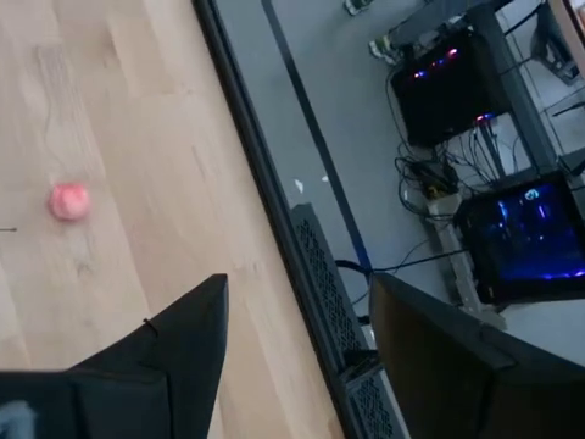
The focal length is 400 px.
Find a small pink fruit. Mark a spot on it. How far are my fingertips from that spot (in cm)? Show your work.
Where the fingertips would meet: pixel (296, 289), depth ≈ 10.9 cm
Small pink fruit: pixel (70, 199), depth ≈ 30.3 cm
Ahead = object depth - fingertip depth = 30.3 - 10.9 = 19.4 cm
Right of the fingertips ≈ -15.6 cm
Down from the fingertips ≈ -3.6 cm
Straight-line distance = √(ahead² + right² + down²) = √(19.4² + (-15.6)² + (-3.6)²) = 25.2 cm
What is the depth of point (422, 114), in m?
2.304
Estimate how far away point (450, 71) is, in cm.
217.1
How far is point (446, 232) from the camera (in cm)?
208.7
